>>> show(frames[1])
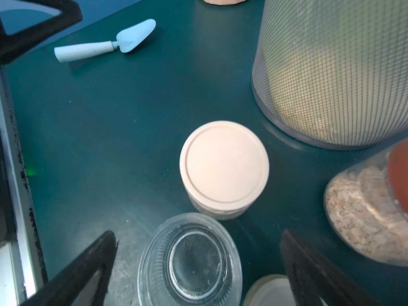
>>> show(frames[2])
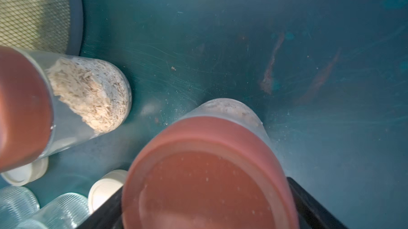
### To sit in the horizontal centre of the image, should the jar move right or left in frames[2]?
right

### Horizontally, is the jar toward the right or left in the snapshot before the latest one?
right

